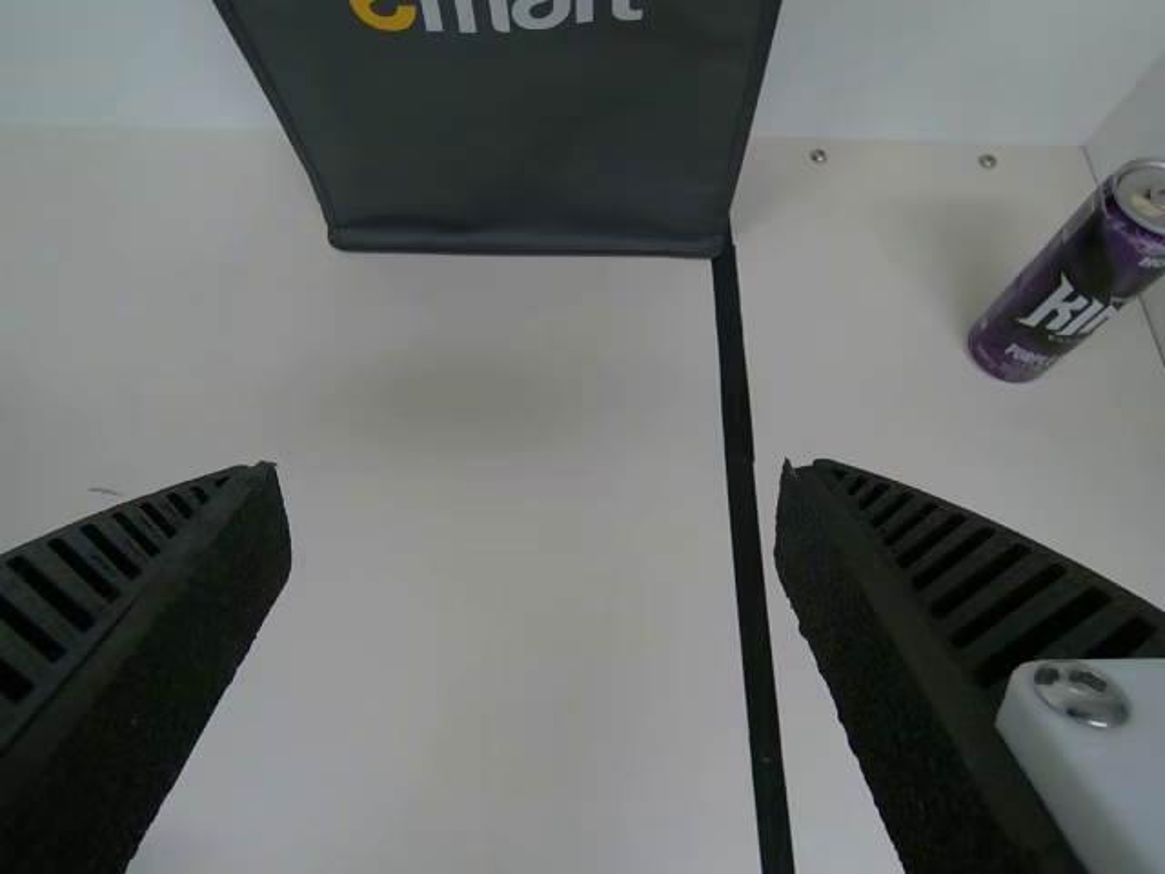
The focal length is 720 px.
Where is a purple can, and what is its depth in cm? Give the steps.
Pixel: (1074, 283)
Endpoints: (1049, 240), (1119, 310)
Size in pixels = sqrt((1119 - 1049)**2 + (310 - 240)**2) = 99 px
Real size ~ 5.6 cm
Depth = focal length * real size / size in pixels = 720 * 5.6 / 99 = 40.7 cm
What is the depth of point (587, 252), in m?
0.533
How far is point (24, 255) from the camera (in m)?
0.530
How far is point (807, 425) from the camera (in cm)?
48.3
